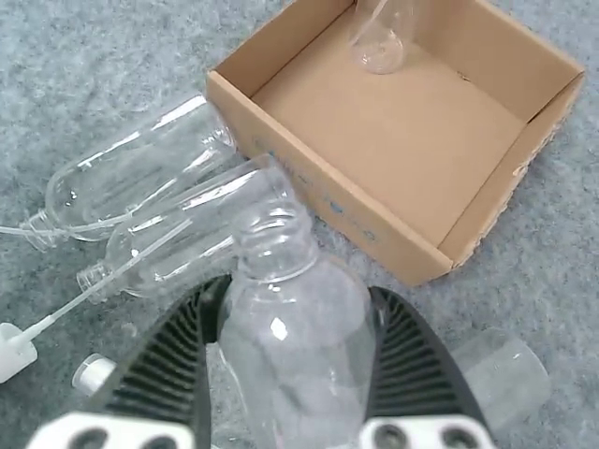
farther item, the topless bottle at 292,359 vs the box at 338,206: box
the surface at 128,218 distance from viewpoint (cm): 23.8
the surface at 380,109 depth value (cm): 28.9
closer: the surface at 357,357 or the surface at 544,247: surface at 357,357
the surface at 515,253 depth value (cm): 25.9
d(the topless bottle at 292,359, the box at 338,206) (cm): 11.8
